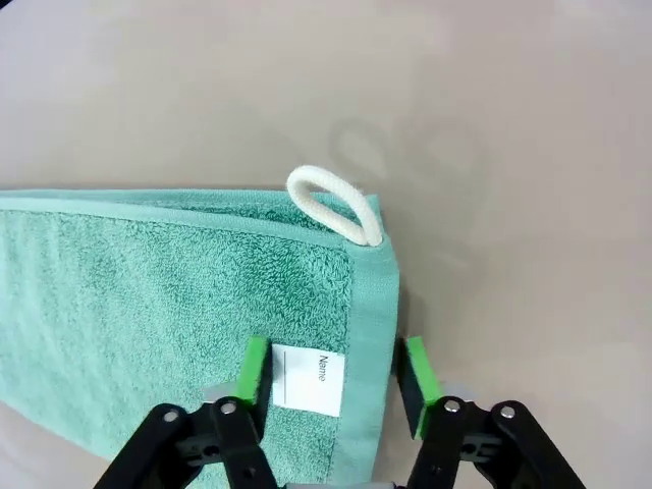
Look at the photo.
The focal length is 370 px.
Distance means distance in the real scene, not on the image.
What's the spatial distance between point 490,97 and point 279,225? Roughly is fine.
4 in
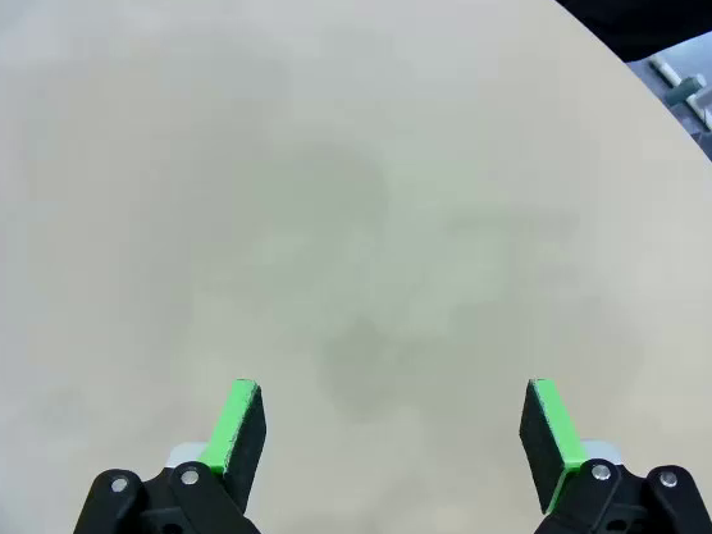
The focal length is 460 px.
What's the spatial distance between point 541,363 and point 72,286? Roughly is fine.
12 in
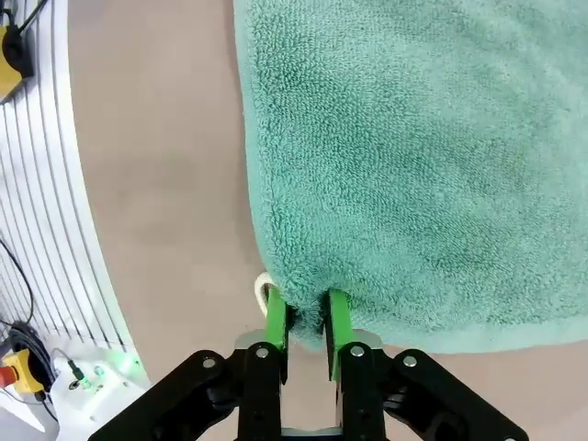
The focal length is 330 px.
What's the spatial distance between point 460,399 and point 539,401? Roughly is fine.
7 in
